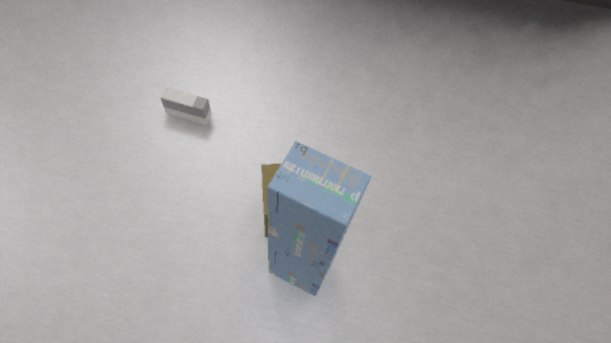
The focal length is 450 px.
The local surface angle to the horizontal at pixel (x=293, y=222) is 90 degrees.
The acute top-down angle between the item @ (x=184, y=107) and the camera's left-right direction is 17 degrees.
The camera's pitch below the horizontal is 62 degrees.
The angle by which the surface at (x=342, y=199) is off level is 0 degrees.
